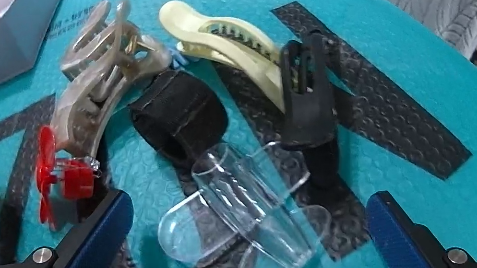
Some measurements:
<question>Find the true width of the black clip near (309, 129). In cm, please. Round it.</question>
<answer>2</answer>
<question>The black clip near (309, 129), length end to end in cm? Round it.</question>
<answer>6</answer>
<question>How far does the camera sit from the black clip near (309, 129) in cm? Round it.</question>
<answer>11</answer>
